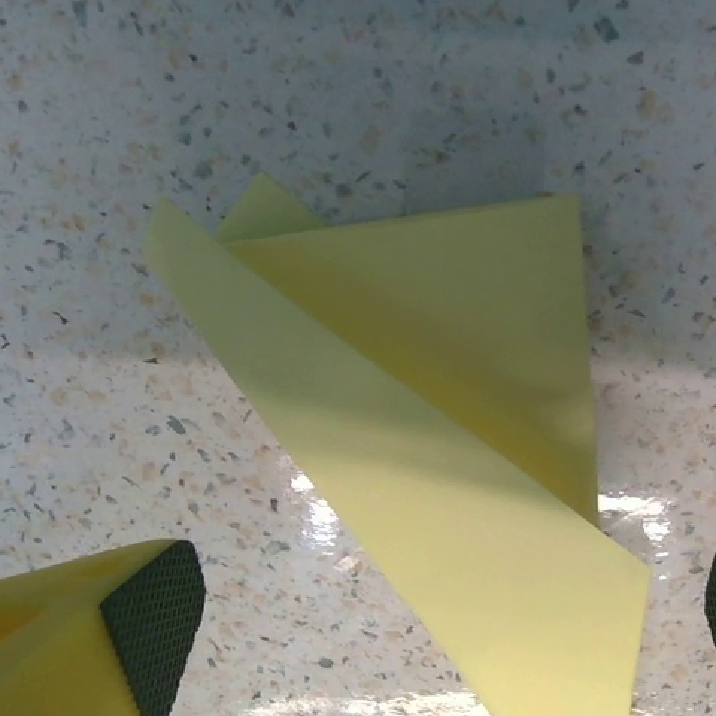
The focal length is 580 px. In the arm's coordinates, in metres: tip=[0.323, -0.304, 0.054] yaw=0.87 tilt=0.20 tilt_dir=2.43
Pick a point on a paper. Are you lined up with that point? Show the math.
Paper: at (407, 351)
Where the gripper would land: (454, 475)
Error right in the picture ≈ -0.010 m
Error up in the picture ≈ 0.026 m
Picture right, in the arm's axes = (cos(yaw), sin(yaw)) = (cos(0.87), sin(0.87)) = (0.645, 0.764)
Picture up, in the arm's axes = (-sin(yaw), cos(yaw)) = (-0.764, 0.645)
Move = error right * picture right + error up * picture up = -0.010 * (0.645, 0.764) + 0.026 * (-0.764, 0.645) = (-0.026, 0.009) m
Target = tip + move = (0.323, -0.304) + (-0.026, 0.009) = (0.297, -0.295) m
Distance to move = sqrt((-0.026)^2 + 0.009^2) = 0.028 m
Lined up (within 0.02 m)? 0.028 >= 0.02, so no
